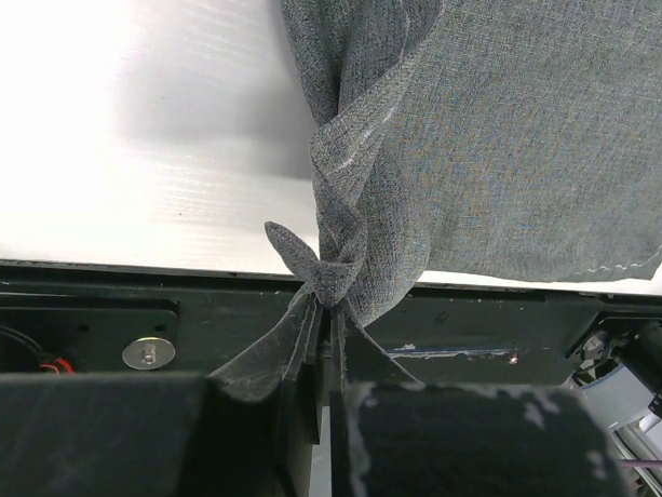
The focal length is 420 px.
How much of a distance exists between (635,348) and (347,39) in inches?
18.91

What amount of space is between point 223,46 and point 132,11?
0.035 metres

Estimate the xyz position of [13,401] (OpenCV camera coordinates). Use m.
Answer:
(-0.025, 0.012, 0.034)

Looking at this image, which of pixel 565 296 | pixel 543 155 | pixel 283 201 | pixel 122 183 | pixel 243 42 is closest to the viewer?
pixel 243 42

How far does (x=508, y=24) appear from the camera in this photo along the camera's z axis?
0.208 meters

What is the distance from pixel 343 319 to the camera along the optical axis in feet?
0.375

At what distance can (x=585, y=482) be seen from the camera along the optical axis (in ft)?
0.094

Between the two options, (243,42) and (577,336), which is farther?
(577,336)

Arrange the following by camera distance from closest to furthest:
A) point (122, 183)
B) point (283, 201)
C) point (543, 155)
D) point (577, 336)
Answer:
1. point (122, 183)
2. point (283, 201)
3. point (543, 155)
4. point (577, 336)

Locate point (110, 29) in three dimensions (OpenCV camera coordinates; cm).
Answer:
(-8.5, -8.4, 16.4)

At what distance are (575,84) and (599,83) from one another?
1.9cm

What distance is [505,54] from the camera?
217 mm

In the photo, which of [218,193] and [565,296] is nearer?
[218,193]

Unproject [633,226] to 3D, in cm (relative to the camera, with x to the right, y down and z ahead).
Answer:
(24.6, -1.8, 33.5)

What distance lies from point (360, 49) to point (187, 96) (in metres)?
0.078

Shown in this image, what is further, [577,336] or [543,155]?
[577,336]

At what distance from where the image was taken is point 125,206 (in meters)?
0.210

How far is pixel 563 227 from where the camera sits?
1.015 ft

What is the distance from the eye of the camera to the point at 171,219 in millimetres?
222

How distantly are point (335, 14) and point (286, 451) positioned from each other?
0.174 meters

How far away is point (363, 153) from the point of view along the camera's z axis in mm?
167

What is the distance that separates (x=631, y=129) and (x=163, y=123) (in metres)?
0.288

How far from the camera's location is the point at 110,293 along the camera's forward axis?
0.775 ft
